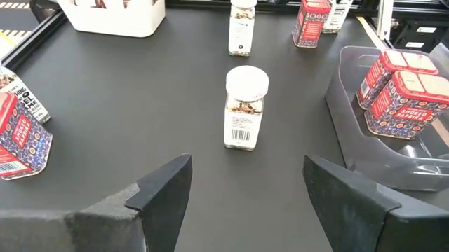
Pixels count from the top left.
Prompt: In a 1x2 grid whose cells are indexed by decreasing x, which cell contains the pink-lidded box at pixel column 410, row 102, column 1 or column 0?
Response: column 0

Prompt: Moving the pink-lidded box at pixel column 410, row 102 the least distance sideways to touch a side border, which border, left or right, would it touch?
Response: right

